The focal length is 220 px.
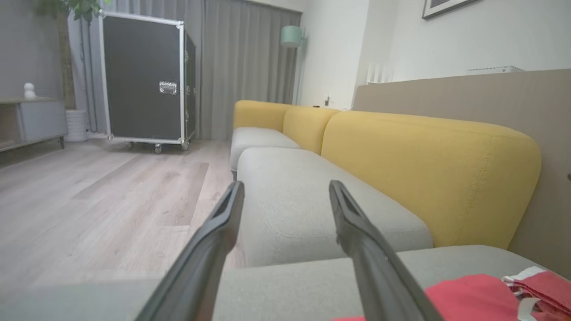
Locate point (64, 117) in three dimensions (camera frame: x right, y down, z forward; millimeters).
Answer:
(-2144, -520, 2030)

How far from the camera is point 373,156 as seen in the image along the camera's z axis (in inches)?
42.36

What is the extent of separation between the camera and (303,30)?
123.56 inches

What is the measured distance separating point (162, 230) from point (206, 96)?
262.9cm

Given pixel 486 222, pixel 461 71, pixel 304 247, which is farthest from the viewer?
pixel 461 71

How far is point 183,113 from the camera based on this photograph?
7.314ft

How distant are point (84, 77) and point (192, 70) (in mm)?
1532

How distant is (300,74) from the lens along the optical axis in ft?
10.449

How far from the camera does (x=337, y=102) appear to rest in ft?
6.831

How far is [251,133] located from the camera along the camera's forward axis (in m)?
2.120

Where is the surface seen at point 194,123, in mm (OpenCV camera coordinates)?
(-1241, -640, 2983)

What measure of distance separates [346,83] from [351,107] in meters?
0.243

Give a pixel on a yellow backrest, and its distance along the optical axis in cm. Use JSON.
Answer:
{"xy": [424, 178], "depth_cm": 78.6}

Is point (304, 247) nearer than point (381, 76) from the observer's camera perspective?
Yes

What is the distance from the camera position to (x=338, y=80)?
2.093 m

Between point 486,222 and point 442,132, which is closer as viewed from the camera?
point 486,222

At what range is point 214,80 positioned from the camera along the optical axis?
319.1cm

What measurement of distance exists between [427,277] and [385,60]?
1883mm
